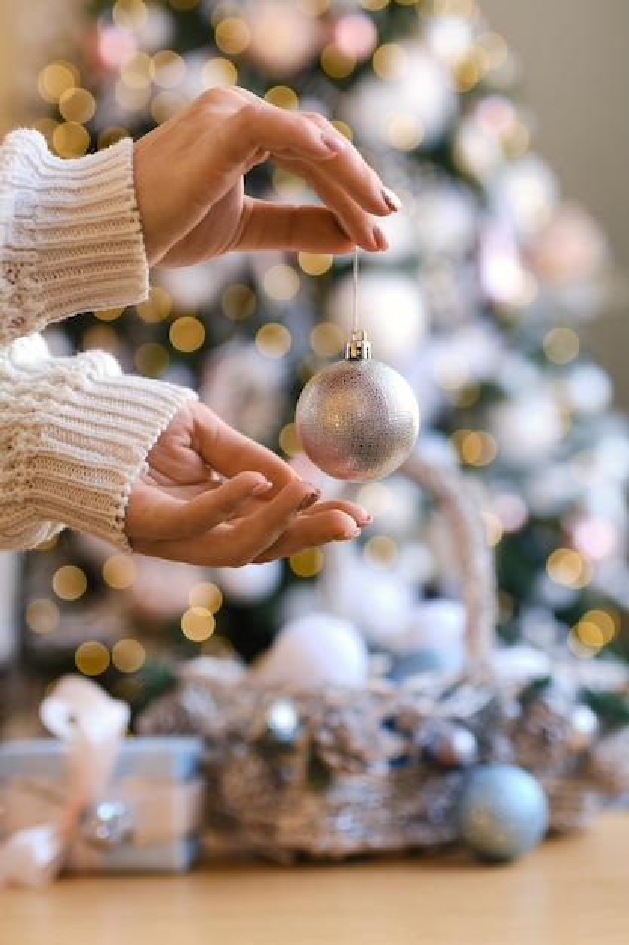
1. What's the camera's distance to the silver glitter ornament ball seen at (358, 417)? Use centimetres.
roughly 85.8 cm
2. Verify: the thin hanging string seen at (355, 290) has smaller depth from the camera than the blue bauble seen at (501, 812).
yes
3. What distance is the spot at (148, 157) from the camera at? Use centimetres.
roughly 82.5 cm
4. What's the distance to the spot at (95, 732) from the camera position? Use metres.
roughly 1.314 m
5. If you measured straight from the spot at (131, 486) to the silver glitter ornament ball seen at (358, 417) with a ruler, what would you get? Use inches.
roughly 4.0 in
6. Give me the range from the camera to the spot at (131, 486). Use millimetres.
roughly 844 mm
